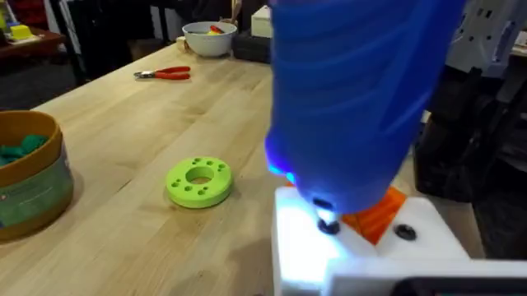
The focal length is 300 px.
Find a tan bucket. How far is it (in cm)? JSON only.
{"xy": [29, 180], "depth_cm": 30.8}
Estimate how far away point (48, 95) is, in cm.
265.4
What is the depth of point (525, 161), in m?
1.55
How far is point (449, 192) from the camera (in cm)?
40.4
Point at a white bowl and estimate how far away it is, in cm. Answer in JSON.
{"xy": [210, 36], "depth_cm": 78.3}
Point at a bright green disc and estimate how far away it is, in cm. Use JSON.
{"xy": [199, 180], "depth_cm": 41.9}
